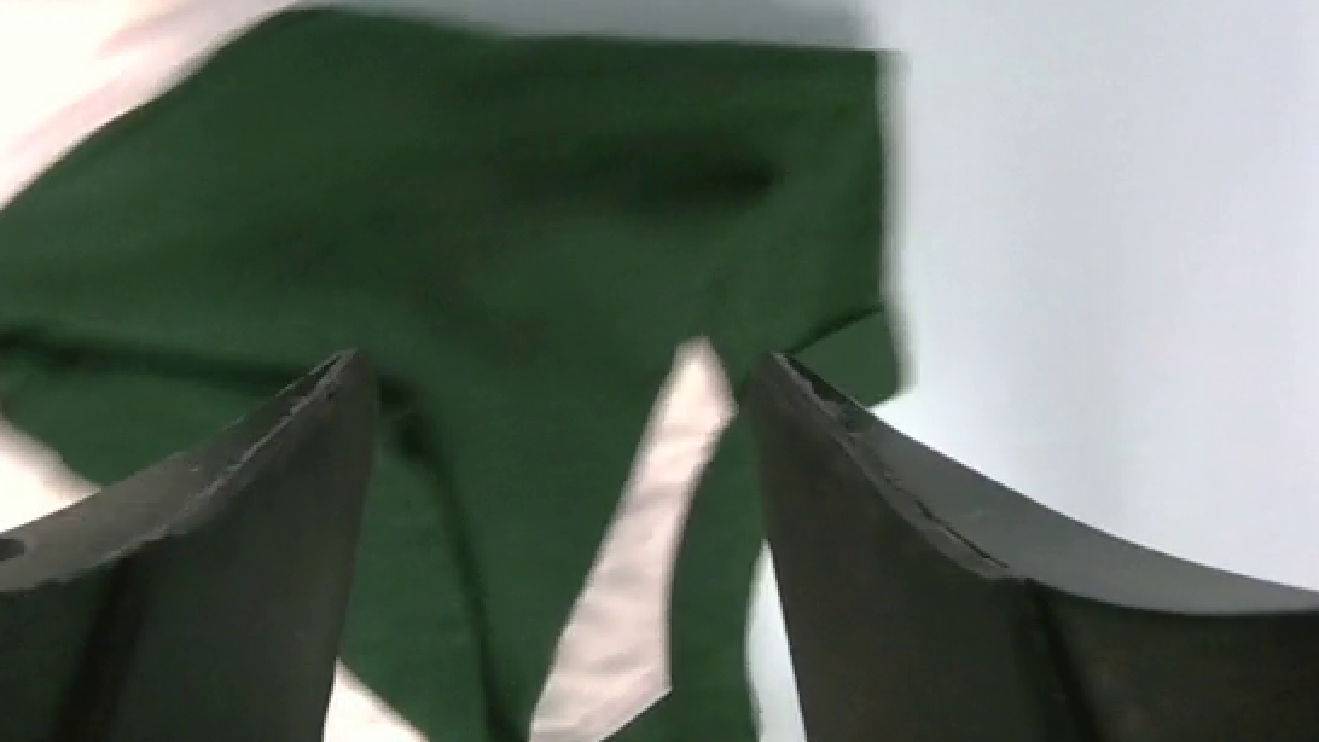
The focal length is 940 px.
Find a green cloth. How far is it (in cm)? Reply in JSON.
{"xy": [506, 216], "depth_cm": 21.6}
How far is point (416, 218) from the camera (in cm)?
22.1
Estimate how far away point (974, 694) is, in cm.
7.2
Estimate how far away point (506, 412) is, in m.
0.238
